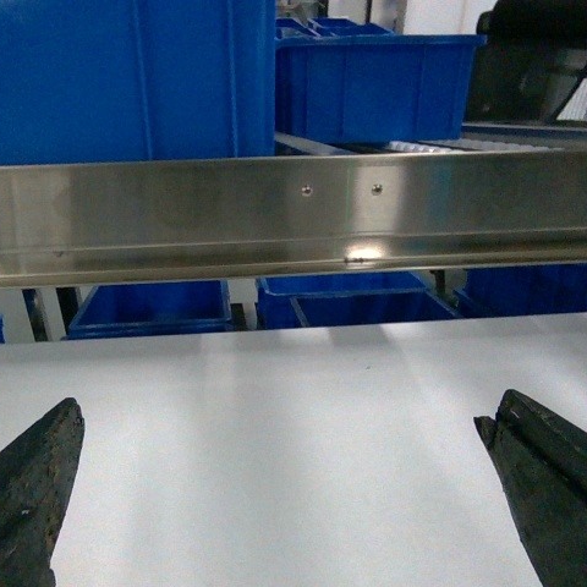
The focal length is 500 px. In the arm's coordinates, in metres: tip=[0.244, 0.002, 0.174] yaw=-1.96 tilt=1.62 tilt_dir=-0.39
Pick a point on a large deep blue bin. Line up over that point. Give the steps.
Large deep blue bin: at (64, 78)
Spot straight below the gripper: below the picture
Error right in the picture ≈ -0.142 m
Error up in the picture ≈ 0.323 m
Picture right, in the arm's axes = (cos(yaw), sin(yaw)) = (cos(-1.96), sin(-1.96)) = (-0.379, -0.925)
Picture up, in the arm's axes = (-sin(yaw), cos(yaw)) = (0.925, -0.379)
Move = error right × picture right + error up × picture up = -0.142 × (-0.379, -0.925) + 0.323 × (0.925, -0.379) = (0.353, 0.009) m
Goal = tip + move = (0.244, 0.002) + (0.353, 0.009) = (0.597, 0.011) m
Length of the move = √(0.353² + 0.009²) = 0.353 m
Lined up before moving (within 0.02 m)? 0.353 ≥ 0.02, so no
